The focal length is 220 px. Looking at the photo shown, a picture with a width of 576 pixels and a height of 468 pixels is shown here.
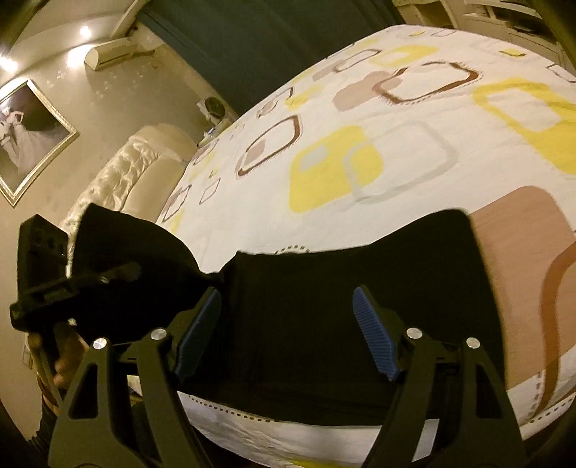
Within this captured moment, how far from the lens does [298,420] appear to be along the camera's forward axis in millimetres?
151

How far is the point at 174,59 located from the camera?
1.98 meters

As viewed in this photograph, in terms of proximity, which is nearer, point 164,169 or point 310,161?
point 310,161

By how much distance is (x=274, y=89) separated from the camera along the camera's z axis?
2337 millimetres

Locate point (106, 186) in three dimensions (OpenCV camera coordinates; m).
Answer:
(-1.167, -0.295, 1.058)

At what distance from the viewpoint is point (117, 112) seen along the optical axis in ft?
4.45

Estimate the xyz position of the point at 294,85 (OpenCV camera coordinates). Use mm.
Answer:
(38, -804, 1025)

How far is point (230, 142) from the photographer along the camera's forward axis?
1.07m

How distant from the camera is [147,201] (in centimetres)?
120.3

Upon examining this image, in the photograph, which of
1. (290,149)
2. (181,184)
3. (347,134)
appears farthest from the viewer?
(181,184)

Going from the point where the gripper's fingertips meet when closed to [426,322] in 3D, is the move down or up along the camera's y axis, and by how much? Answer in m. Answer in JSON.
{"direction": "down", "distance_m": 0.037}

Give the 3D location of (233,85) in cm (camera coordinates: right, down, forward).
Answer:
(-69.7, -188.5, 233.8)

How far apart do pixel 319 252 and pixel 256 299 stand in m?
0.10

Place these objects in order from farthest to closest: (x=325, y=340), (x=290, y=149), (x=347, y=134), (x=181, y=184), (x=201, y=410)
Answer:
(x=181, y=184), (x=290, y=149), (x=347, y=134), (x=201, y=410), (x=325, y=340)

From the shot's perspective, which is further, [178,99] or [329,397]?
[178,99]

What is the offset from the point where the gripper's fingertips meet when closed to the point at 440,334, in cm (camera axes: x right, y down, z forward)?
(11.9, 4.4, 0.0)

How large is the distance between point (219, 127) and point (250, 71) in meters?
1.04

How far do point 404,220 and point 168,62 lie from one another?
3.33 meters

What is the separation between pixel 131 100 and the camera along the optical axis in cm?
150.0

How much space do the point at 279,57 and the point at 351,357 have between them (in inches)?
112.30

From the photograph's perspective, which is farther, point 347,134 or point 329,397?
point 347,134

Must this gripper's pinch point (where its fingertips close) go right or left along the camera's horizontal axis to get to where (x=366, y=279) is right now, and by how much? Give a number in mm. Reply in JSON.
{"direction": "right", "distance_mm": 77}

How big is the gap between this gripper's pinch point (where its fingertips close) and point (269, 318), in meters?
0.14

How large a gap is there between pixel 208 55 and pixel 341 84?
8.364 feet

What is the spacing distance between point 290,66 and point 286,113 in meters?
2.03

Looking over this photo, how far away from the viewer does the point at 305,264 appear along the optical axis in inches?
10.61

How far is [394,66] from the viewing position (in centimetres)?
45.2
